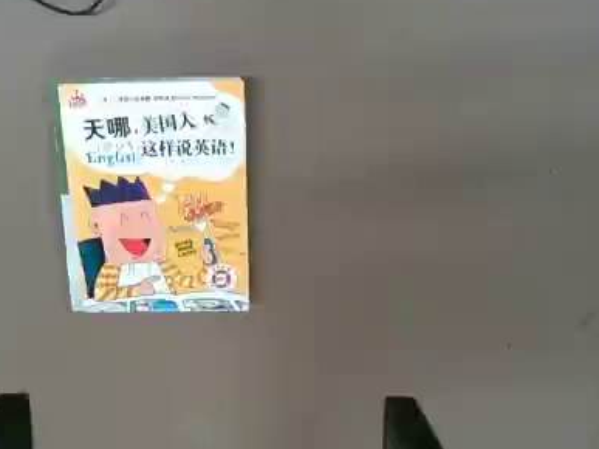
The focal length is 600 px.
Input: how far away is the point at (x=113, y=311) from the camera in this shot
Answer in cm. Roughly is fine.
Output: 63 cm
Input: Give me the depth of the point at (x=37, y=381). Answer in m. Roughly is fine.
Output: 0.66 m
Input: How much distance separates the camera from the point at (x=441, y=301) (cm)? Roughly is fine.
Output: 67 cm
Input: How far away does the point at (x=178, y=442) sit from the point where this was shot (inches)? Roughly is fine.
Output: 27 in
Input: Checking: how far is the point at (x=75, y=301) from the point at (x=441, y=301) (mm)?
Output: 394 mm
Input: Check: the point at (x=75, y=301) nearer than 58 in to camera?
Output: yes
